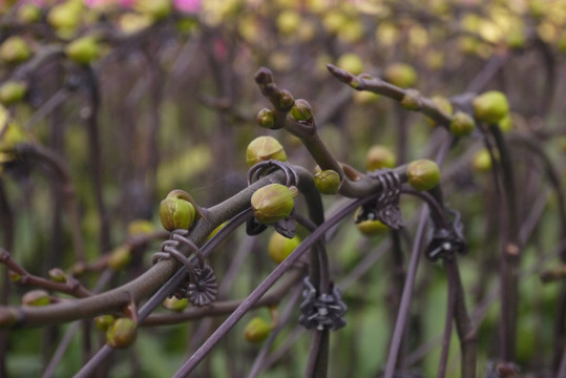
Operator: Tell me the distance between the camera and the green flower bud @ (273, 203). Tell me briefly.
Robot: Around 30.5 cm.
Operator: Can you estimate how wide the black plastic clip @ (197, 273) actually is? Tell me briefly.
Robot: I'd say 1.4 cm.
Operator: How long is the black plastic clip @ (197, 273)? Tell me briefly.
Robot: Probably 2.4 cm.
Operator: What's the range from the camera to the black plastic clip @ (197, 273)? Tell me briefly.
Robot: Approximately 30.5 cm.
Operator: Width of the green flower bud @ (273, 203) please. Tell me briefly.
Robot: Somewhere near 1.1 cm.
